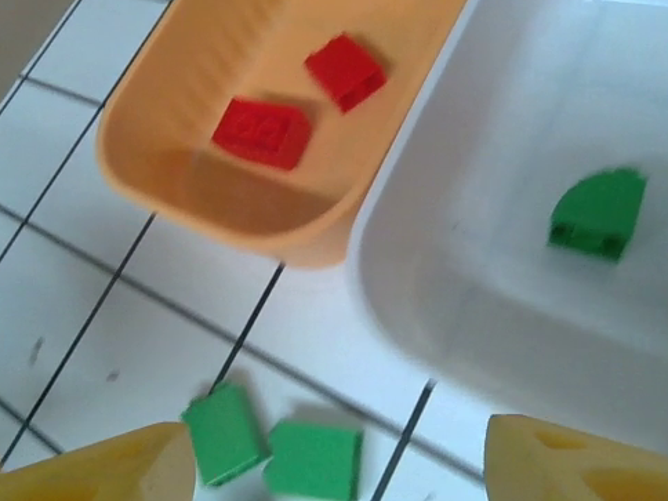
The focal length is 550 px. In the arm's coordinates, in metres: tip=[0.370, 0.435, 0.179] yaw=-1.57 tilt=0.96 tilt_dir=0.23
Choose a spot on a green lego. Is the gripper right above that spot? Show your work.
Green lego: pixel (316, 458)
Where the gripper would land: (454, 487)
Error right in the picture ≈ -0.057 m
Error up in the picture ≈ 0.013 m
Picture right, in the arm's axes = (cos(yaw), sin(yaw)) = (cos(-1.57), sin(-1.57)) = (0.001, -1.000)
Picture up, in the arm's axes = (-sin(yaw), cos(yaw)) = (1.000, 0.001)
Move = error right × picture right + error up × picture up = -0.057 × (0.001, -1.000) + 0.013 × (1.000, 0.001) = (0.013, 0.057) m
Goal = tip + move = (0.370, 0.435) + (0.013, 0.057) = (0.383, 0.492) m
Length of the move = √(0.013² + 0.057²) = 0.058 m
Lined up (within 0.02 m)? 0.058 ≥ 0.02, so no
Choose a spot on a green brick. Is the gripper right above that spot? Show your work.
Green brick: pixel (228, 438)
Where the gripper would land: (454, 487)
Error right in the picture ≈ -0.101 m
Error up in the picture ≈ 0.023 m
Picture right, in the arm's axes = (cos(yaw), sin(yaw)) = (cos(-1.57), sin(-1.57)) = (0.001, -1.000)
Picture up, in the arm's axes = (-sin(yaw), cos(yaw)) = (1.000, 0.001)
Move = error right × picture right + error up × picture up = -0.101 × (0.001, -1.000) + 0.023 × (1.000, 0.001) = (0.023, 0.101) m
Goal = tip + move = (0.370, 0.435) + (0.023, 0.101) = (0.393, 0.536) m
Length of the move = √(0.023² + 0.101²) = 0.104 m
Lined up (within 0.02 m)? 0.104 ≥ 0.02, so no
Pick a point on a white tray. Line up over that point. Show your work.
White tray: pixel (605, 47)
Where the gripper would land: (454, 487)
Error right in the picture ≈ 0.102 m
Error up in the picture ≈ 0.206 m
Picture right, in the arm's axes = (cos(yaw), sin(yaw)) = (cos(-1.57), sin(-1.57)) = (0.001, -1.000)
Picture up, in the arm's axes = (-sin(yaw), cos(yaw)) = (1.000, 0.001)
Move = error right × picture right + error up × picture up = 0.102 × (0.001, -1.000) + 0.206 × (1.000, 0.001) = (0.206, -0.102) m
Goal = tip + move = (0.370, 0.435) + (0.206, -0.102) = (0.576, 0.333) m
Length of the move = √(0.206² + (-0.102)²) = 0.230 m
Lined up before moving (within 0.02 m)? 0.230 ≥ 0.02, so no
